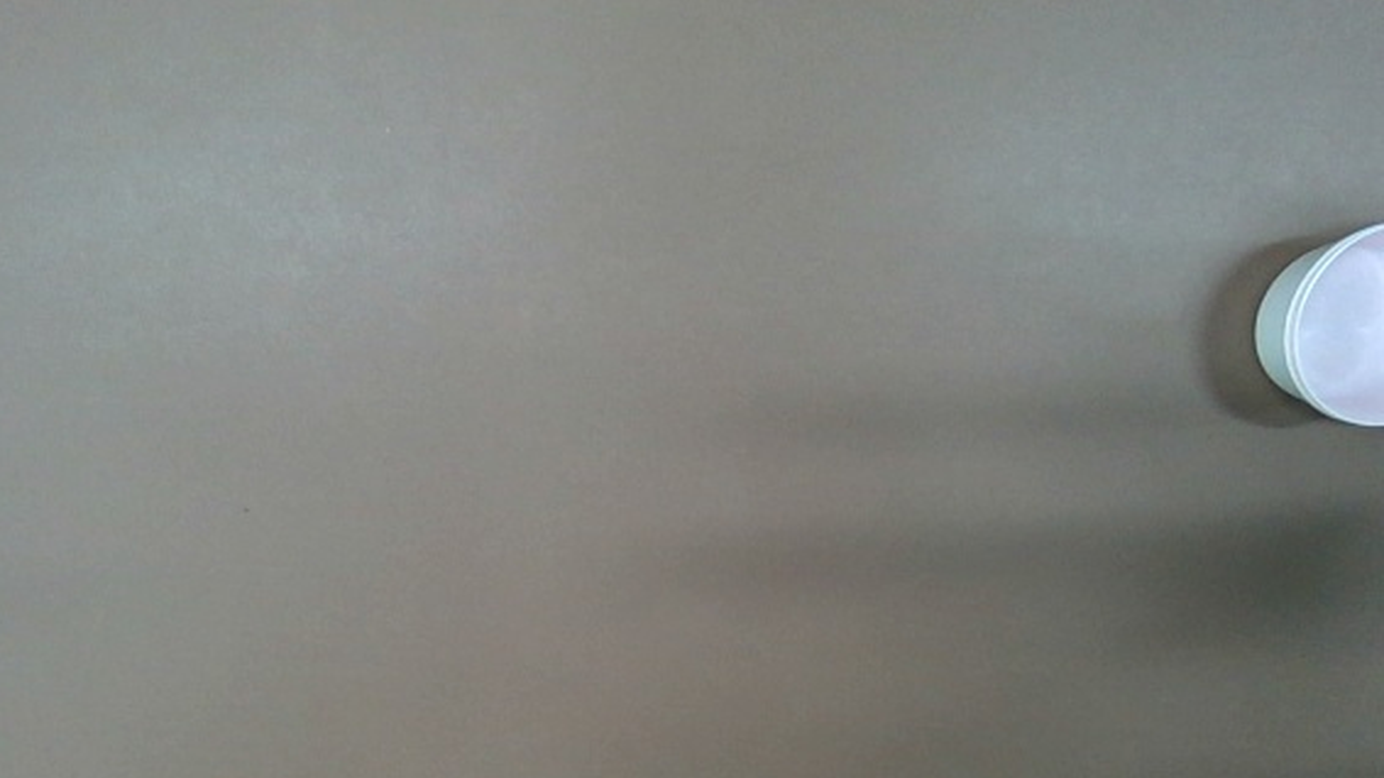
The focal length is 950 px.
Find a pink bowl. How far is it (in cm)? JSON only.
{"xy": [1348, 321], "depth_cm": 56.3}
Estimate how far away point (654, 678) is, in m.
0.638
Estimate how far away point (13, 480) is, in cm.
61.0
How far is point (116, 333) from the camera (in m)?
0.593
